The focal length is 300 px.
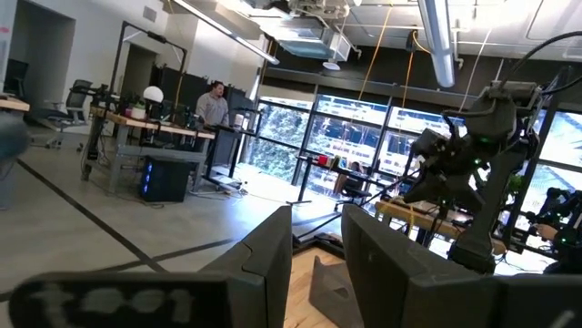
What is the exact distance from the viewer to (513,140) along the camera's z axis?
463 mm

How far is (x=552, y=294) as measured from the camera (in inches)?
1.42

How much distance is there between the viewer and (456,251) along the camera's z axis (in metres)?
0.642

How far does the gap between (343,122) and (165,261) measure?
3.699 metres

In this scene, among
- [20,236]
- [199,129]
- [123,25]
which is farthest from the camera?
[123,25]

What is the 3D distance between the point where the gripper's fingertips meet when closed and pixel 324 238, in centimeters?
78.0

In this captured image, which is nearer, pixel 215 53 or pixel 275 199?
pixel 275 199

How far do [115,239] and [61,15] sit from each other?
3877mm

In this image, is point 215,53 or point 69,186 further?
point 215,53

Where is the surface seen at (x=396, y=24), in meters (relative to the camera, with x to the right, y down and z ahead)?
(1.521, -2.098, 4.308)

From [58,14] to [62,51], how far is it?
51.1 centimetres

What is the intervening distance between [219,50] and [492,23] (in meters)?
4.189

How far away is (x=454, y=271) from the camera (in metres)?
0.060

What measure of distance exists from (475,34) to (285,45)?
120.24 inches

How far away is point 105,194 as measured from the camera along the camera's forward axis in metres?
3.111

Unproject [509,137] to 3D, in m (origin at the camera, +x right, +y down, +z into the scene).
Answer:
(0.328, -0.045, 0.440)

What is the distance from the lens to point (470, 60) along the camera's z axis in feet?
14.102

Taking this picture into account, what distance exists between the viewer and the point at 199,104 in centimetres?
430.2

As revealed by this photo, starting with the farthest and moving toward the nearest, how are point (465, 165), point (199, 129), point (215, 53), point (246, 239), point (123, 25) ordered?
point (215, 53), point (123, 25), point (199, 129), point (465, 165), point (246, 239)

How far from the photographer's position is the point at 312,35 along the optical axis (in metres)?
4.699

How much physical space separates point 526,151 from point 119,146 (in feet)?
11.251

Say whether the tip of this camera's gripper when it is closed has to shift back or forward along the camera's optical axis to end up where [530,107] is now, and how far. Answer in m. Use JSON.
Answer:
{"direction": "forward", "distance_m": 0.331}

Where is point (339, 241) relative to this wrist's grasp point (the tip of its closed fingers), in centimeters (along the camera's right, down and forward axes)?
(12.9, 20.3, 76.4)

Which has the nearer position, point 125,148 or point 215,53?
point 125,148

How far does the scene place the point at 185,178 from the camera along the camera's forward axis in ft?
11.384

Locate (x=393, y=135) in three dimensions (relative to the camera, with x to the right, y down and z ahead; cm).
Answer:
(157.6, -49.4, 461.4)

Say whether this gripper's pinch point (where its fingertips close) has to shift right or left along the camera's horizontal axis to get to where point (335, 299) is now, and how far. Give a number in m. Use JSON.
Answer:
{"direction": "right", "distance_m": 0.059}
